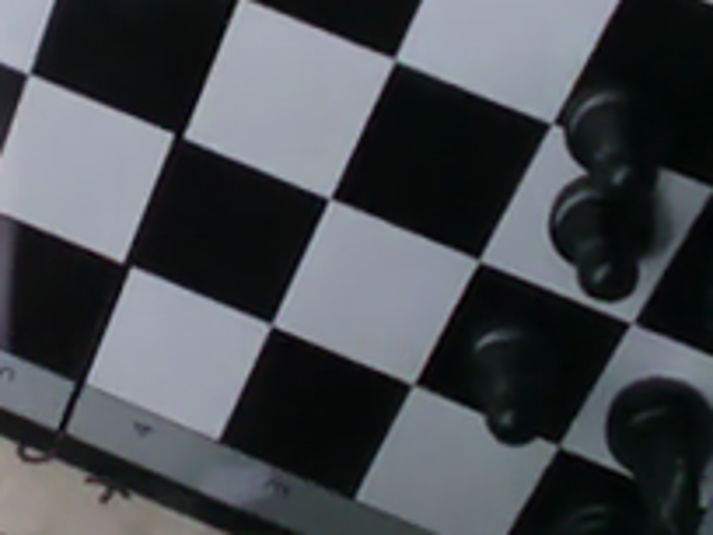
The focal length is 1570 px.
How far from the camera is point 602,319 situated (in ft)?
0.750

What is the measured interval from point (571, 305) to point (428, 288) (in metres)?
0.020

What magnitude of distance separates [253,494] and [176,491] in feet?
0.040

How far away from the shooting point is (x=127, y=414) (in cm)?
24.3

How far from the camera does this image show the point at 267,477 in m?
0.245

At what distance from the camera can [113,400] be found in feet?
0.793

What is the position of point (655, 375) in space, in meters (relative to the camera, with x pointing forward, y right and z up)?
(0.232, 0.041, -0.015)

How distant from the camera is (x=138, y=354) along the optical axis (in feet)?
0.780

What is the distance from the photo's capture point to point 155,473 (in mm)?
247

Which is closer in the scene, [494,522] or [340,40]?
[340,40]

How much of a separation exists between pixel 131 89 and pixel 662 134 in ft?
0.232

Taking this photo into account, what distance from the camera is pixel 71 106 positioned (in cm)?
22.1

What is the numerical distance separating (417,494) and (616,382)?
3.5cm

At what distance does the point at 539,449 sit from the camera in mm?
239

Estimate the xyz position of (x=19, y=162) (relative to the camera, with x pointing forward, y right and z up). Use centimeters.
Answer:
(22.5, -4.9, 1.5)

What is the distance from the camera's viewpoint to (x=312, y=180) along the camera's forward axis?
0.730 feet

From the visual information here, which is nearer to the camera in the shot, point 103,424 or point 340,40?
point 340,40

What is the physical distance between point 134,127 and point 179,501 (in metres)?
0.063

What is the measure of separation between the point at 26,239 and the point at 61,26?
3.4 cm

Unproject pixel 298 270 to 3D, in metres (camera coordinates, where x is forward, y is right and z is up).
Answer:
(0.229, -0.008, -0.001)
